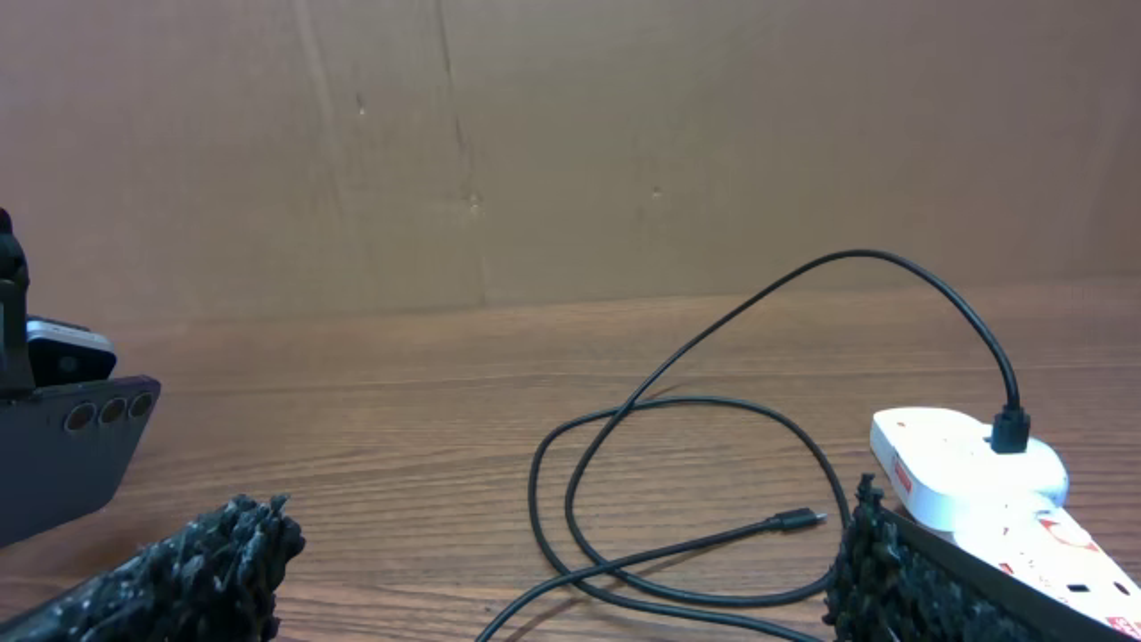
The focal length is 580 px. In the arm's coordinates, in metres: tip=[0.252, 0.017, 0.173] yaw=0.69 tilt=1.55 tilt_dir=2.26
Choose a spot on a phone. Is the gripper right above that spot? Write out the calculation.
Phone: pixel (73, 427)
Going straight down, the gripper lands: below the picture
Offset right in the picture ~ -0.229 m
Offset up in the picture ~ 0.139 m
Picture right, in the arm's axes = (cos(yaw), sin(yaw)) = (cos(0.69), sin(0.69)) = (0.771, 0.637)
Picture up, in the arm's axes = (-sin(yaw), cos(yaw)) = (-0.637, 0.771)
Move = offset right * picture right + offset up * picture up = -0.229 * (0.771, 0.637) + 0.139 * (-0.637, 0.771) = (-0.265, -0.039) m
Goal = tip + move = (0.252, 0.017) + (-0.265, -0.039) = (-0.013, -0.022) m
Distance to move = sqrt((-0.265)**2 + (-0.039)**2) = 0.268 m
Lined up (within 0.02 m)? 0.268 >= 0.02, so no
